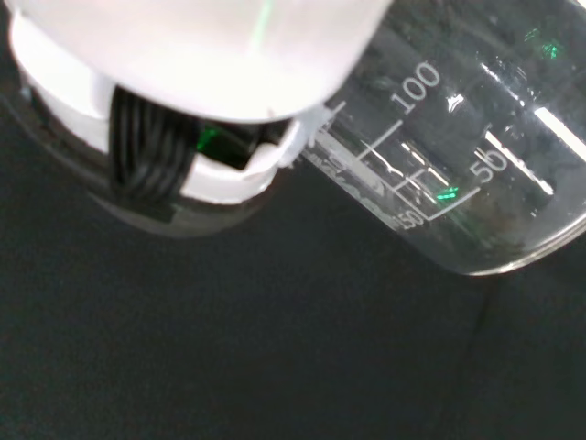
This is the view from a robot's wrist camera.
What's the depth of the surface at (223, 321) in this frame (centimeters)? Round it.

24 cm

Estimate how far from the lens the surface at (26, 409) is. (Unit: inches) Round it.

8 in

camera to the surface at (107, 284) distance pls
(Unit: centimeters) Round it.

23 cm

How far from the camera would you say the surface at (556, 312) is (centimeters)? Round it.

32 cm

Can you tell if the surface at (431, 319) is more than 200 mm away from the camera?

Yep

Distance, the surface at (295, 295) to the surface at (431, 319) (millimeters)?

76 mm

